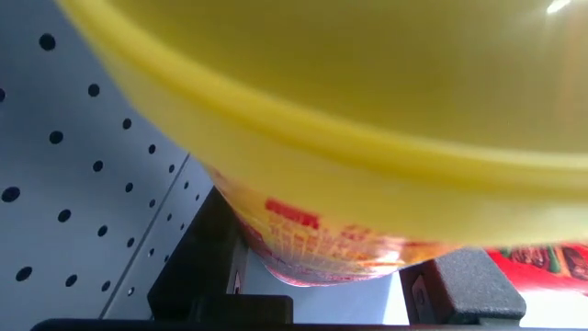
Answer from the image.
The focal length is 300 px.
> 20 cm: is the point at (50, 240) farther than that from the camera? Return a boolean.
False
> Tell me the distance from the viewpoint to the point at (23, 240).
12.4 cm
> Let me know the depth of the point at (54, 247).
13.7 cm
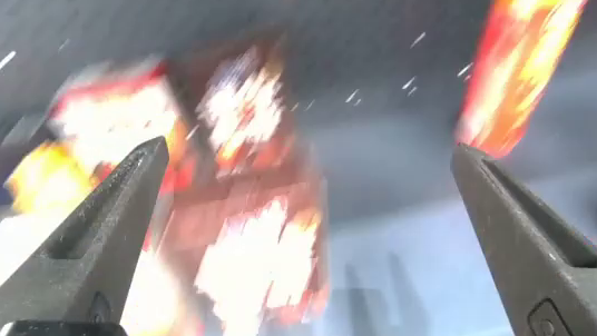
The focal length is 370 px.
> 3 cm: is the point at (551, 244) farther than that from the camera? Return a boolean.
True
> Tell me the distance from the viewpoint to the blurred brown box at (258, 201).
20.9 cm
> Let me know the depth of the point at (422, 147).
43.9 cm
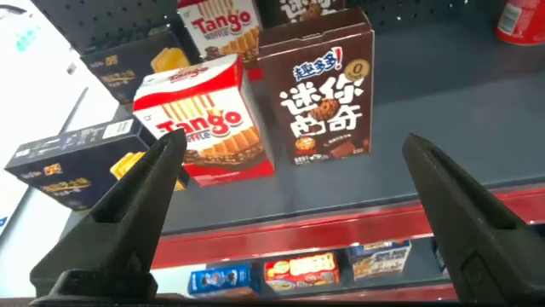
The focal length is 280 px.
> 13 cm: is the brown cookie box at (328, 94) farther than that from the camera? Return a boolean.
True
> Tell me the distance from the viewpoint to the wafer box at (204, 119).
25.0 cm
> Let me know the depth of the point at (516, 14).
33.7 cm
